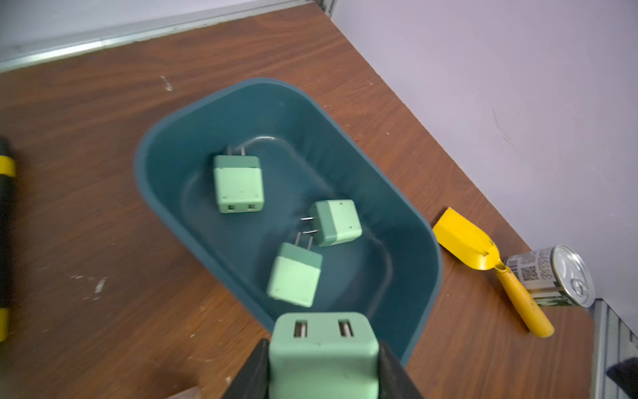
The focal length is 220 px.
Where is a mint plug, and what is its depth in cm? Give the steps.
Position in the image: (322, 349)
Opposite edges: (268, 355), (378, 355)
Span in pixels = 378 - 268 = 110 px
Actual span ≈ 3.6 cm
Distance = focal length * actual span / span in pixels = 220 * 3.6 / 110 = 7.2 cm
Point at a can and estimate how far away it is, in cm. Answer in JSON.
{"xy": [549, 276], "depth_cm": 29.3}
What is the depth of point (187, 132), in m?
0.172
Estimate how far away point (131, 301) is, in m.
0.171
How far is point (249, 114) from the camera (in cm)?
21.2
